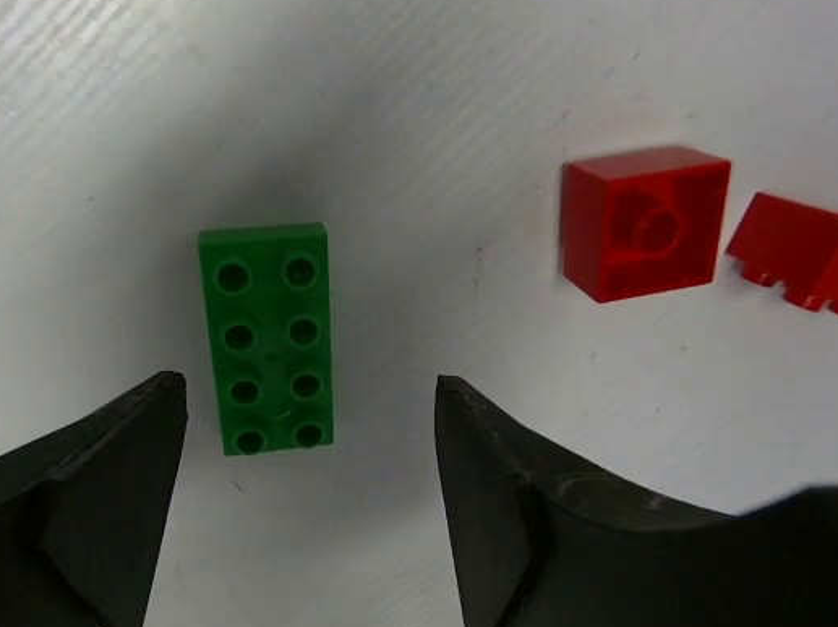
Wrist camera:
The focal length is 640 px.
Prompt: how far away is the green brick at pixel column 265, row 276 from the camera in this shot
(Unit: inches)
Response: I'd estimate 6.2 inches.

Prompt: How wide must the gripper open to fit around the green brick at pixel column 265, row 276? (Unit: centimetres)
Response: Just about 3.1 centimetres.

